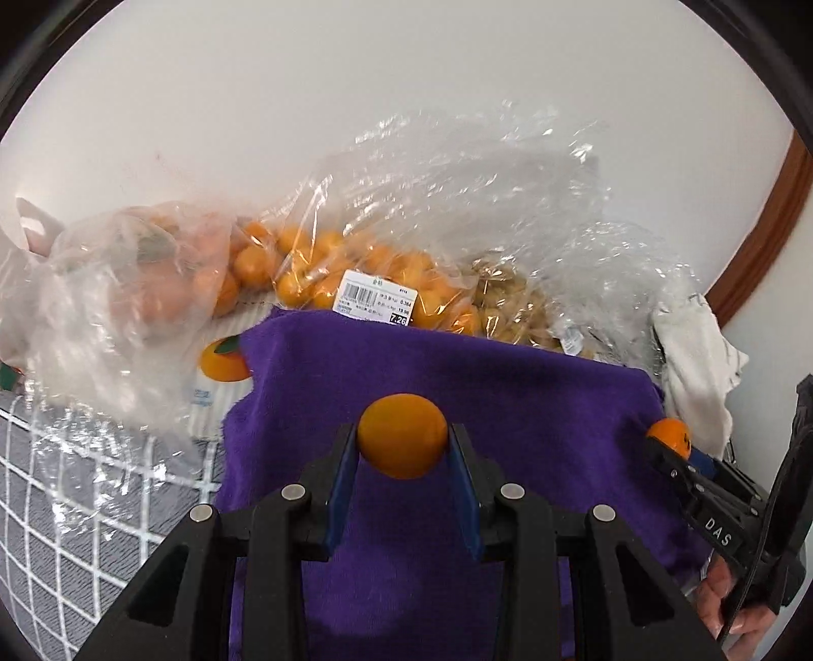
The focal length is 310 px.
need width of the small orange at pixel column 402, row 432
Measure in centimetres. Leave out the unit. 3.3
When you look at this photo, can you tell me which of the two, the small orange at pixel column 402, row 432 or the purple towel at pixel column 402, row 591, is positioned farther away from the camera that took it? purple towel
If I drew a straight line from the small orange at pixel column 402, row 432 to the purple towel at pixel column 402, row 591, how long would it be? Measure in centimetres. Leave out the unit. 10.5
